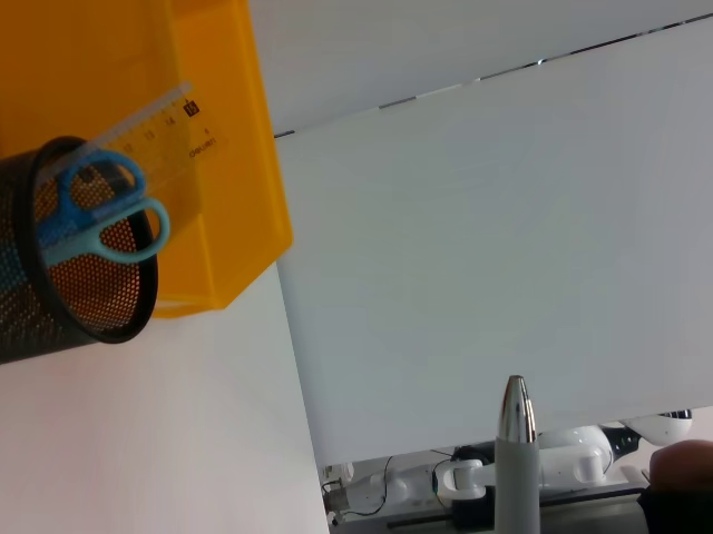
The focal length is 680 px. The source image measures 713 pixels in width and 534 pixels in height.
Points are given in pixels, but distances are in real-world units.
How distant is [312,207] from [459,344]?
23.5cm

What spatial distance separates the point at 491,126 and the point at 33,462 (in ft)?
1.901

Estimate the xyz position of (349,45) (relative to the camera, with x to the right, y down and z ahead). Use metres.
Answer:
(0.001, -0.204, 0.617)

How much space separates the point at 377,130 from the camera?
789mm

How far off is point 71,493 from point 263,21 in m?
0.372

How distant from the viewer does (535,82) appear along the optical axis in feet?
2.453

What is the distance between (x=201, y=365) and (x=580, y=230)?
1.404ft

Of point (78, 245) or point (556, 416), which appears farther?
point (556, 416)

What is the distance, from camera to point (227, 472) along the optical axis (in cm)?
55.6

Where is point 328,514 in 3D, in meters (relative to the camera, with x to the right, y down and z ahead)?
(-0.055, 0.660, 1.836)

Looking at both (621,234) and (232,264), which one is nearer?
(232,264)

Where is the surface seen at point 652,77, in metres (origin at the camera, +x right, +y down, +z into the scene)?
(0.319, -0.203, 0.719)

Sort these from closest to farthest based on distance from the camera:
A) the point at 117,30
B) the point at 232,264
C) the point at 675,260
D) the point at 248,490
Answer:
the point at 117,30
the point at 232,264
the point at 248,490
the point at 675,260

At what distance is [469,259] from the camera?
0.760 metres

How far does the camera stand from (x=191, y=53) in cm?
48.2

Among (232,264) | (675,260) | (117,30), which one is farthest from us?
(675,260)

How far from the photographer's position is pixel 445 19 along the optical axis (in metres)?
0.601

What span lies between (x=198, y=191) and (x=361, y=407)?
502 millimetres

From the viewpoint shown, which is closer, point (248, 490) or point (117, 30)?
point (117, 30)

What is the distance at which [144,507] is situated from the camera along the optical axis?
1.425 ft

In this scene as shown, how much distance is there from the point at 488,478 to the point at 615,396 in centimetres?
112.4

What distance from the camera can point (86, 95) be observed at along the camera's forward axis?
356 mm

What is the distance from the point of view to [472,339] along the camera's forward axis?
2.484 feet
